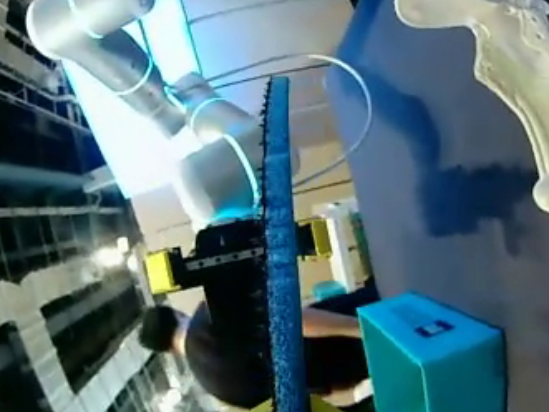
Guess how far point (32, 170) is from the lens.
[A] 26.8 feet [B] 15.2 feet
B

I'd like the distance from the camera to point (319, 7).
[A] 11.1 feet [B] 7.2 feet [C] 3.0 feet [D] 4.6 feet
B

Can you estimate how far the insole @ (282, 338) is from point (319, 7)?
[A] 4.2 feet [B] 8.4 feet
B

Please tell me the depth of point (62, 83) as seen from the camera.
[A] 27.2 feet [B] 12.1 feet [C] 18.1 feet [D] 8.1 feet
C

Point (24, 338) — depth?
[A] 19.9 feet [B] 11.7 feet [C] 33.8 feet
B

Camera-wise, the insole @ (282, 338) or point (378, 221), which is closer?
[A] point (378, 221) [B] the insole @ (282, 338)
B

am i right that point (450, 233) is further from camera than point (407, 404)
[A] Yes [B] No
B

